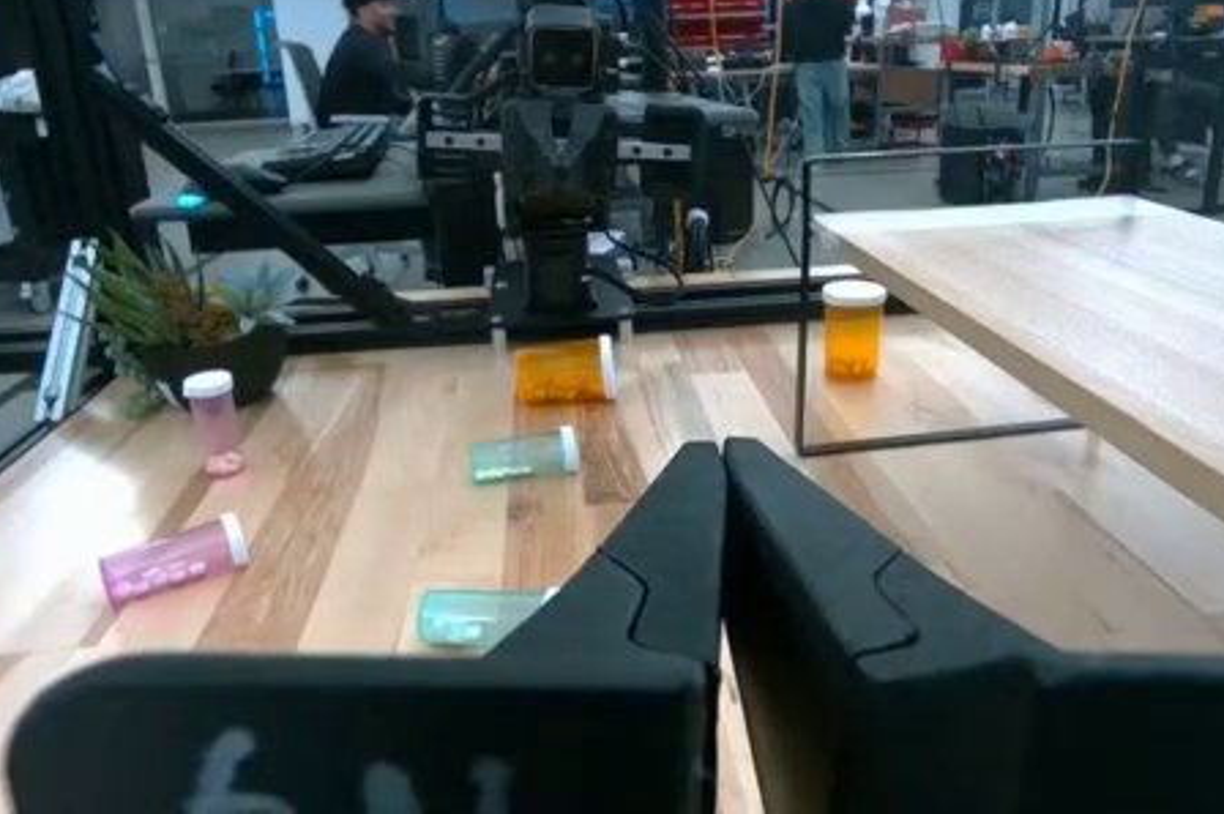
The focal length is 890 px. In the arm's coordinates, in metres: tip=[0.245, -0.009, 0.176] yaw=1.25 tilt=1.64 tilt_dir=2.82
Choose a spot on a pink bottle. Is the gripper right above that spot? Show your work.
Pink bottle: pixel (198, 555)
Spot straight below the gripper: below the picture
Error right in the picture: about -0.235 m
Error up in the picture: about 0.281 m
Picture right, in the arm's axes = (cos(yaw), sin(yaw)) = (cos(1.25), sin(1.25)) = (0.315, 0.949)
Picture up, in the arm's axes = (-sin(yaw), cos(yaw)) = (-0.949, 0.315)
Move = error right * picture right + error up * picture up = -0.235 * (0.315, 0.949) + 0.281 * (-0.949, 0.315) = (-0.341, -0.134) m
New position = tip + move = (0.245, -0.009) + (-0.341, -0.134) = (-0.096, -0.143) m
Distance to move = sqrt((-0.341)^2 + (-0.134)^2) = 0.366 m
Lined up (within 0.02 m)? 0.366 >= 0.02, so no
